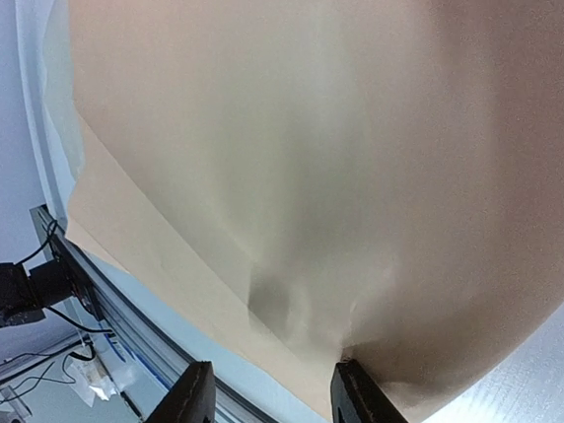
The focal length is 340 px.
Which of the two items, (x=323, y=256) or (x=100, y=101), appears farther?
(x=100, y=101)

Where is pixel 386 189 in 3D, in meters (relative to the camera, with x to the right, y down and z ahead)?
(0.027, -0.006, 0.086)

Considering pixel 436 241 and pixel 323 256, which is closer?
pixel 436 241

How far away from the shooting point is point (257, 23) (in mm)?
94

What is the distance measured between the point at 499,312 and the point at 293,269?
0.230ft

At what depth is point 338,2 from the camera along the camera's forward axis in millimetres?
75

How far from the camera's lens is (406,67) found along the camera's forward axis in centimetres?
7.1

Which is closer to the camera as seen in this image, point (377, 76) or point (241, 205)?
point (377, 76)

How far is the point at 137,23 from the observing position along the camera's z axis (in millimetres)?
139

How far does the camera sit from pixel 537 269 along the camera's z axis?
0.213 ft

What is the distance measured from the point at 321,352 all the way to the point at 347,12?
4.55 inches

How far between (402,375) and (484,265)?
5.0 centimetres

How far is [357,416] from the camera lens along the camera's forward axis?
7.1cm

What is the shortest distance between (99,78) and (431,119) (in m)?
0.203

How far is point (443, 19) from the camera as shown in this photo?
61 mm

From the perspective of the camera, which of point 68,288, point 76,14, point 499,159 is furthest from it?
point 68,288

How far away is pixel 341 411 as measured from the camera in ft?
0.291

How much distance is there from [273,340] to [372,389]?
7.7 cm

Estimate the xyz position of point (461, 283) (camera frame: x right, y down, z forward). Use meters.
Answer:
(0.047, 0.019, 0.079)

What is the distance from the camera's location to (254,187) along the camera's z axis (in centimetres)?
11.9

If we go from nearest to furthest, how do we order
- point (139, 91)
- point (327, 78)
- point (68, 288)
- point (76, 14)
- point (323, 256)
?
point (327, 78), point (323, 256), point (139, 91), point (76, 14), point (68, 288)

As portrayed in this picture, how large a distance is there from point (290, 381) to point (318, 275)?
7.9 cm

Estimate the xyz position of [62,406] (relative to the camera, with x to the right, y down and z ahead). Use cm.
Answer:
(-55.9, 50.7, 64.7)
